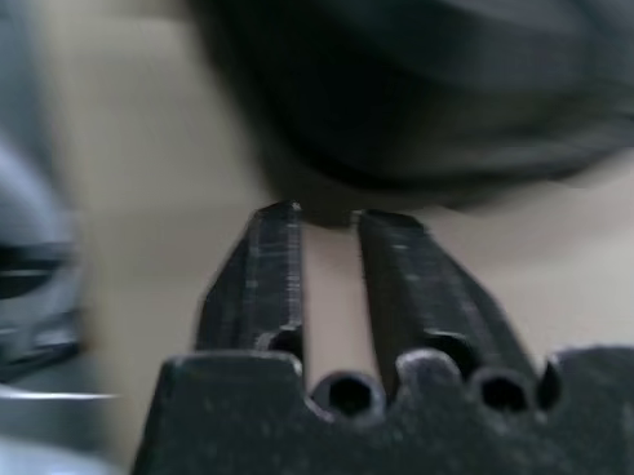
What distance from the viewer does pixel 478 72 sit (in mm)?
114

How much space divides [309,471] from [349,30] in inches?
3.82

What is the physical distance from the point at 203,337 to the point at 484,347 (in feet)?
0.124

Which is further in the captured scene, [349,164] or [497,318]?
[349,164]

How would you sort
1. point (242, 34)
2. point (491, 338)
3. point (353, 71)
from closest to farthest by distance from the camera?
point (491, 338)
point (353, 71)
point (242, 34)

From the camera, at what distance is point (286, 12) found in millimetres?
131

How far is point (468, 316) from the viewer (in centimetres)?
7.2

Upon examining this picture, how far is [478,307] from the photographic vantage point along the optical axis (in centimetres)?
7.4

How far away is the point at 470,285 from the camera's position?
0.080 m

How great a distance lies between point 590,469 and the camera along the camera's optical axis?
51mm

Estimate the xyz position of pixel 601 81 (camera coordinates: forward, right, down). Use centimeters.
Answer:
(13.0, 7.2, -4.0)

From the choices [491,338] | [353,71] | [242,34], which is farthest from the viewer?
[242,34]

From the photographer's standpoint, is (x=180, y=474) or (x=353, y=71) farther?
(x=353, y=71)

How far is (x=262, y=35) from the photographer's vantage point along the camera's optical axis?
0.469ft

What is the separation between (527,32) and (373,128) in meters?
0.041

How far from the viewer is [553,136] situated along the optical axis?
0.145 m

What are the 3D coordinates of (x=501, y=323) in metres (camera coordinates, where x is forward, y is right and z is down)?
(0.073, 0.026, 0.012)

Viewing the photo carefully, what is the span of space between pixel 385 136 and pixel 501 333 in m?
0.067

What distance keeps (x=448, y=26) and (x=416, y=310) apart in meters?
0.073

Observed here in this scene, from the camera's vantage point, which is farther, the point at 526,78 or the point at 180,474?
the point at 526,78

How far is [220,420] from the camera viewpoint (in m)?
0.056

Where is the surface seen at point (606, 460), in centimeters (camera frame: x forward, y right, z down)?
(5.2, 2.8, 2.2)
